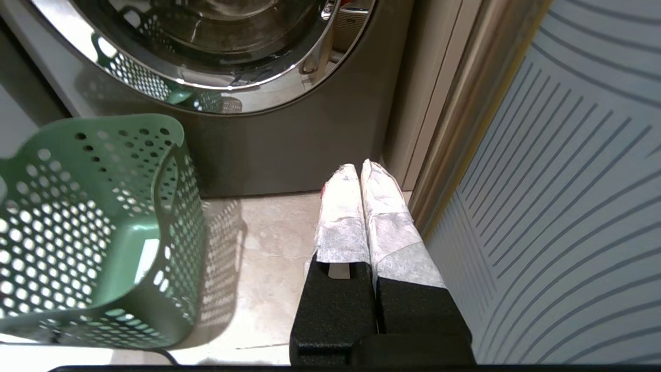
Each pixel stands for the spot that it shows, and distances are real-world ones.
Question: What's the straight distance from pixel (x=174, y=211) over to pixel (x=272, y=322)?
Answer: 32.5 centimetres.

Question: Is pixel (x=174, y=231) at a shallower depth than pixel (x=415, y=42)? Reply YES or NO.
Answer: YES.

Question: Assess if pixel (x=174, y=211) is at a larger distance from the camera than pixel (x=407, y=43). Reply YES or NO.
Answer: NO.

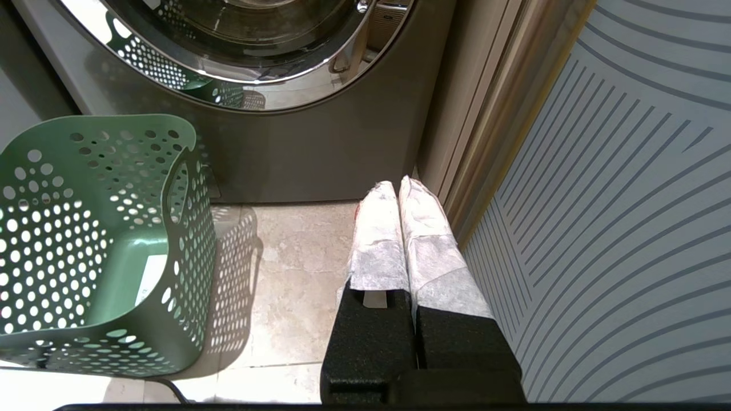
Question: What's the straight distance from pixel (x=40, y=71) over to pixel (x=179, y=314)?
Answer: 50.5 centimetres.

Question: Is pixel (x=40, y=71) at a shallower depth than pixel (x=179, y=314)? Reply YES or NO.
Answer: NO.

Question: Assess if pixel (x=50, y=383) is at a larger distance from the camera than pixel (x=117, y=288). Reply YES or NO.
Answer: NO.

